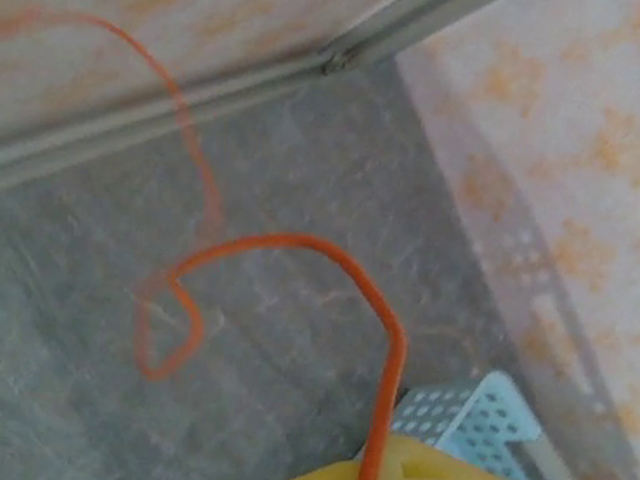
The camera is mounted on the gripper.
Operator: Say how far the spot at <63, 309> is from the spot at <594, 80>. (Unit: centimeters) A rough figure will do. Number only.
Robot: 36
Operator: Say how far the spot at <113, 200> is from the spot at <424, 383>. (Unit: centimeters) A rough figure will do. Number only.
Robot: 27
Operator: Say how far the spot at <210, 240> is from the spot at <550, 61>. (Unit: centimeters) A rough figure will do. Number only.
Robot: 26
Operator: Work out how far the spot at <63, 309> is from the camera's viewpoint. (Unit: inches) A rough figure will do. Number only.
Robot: 15
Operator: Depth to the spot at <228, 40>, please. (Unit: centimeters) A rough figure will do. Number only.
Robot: 41
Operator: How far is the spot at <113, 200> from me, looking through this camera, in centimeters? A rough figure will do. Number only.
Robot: 41
